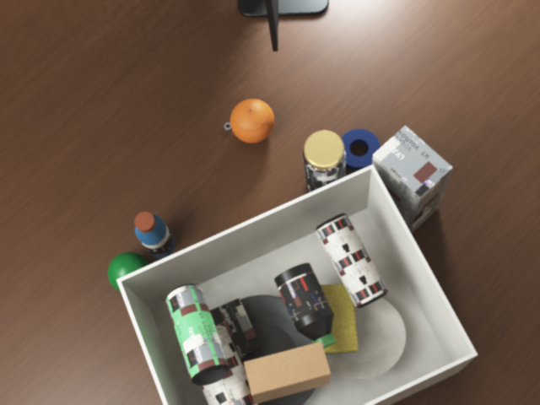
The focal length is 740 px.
<question>does the bottle at (306, 304) sit further than 200 cm away from the lens
Return a boolean.</question>
<answer>false</answer>
<question>Can you tell how far point (199, 262) is from the camera?</question>
<answer>Looking through the camera, point (199, 262) is about 110.9 cm away.</answer>
<question>What is the true 3D distance from the bottle at (306, 304) to the can at (351, 260)?</question>
<answer>A straight line from the bottle at (306, 304) to the can at (351, 260) would be 9.1 cm long.</answer>
<question>Quick one: depth of the can at (351, 260)?</question>
<answer>The picture puts the can at (351, 260) at a depth of 106.1 cm.</answer>
<question>depth from camera for the box at (412, 176)</question>
<answer>The box at (412, 176) lies at roughly 105.6 cm from the camera.</answer>
<question>Please report the distance between the lens and point (292, 202).</question>
<answer>The depth at point (292, 202) is 105.7 cm.</answer>
